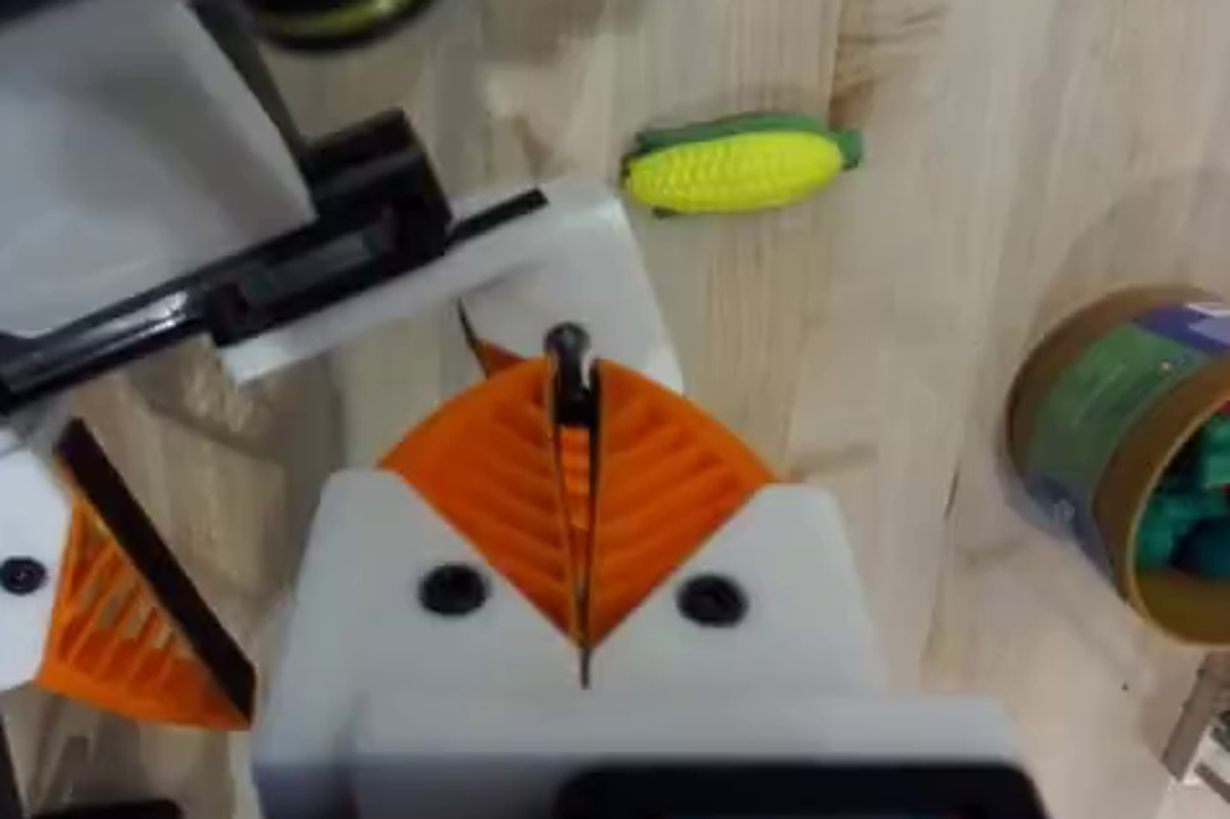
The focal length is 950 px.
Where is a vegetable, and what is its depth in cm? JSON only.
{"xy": [735, 164], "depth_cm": 35.8}
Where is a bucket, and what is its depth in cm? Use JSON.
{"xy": [1130, 458], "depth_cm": 37.2}
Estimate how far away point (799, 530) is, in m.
0.150
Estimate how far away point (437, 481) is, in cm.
16.9
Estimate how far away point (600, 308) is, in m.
0.209
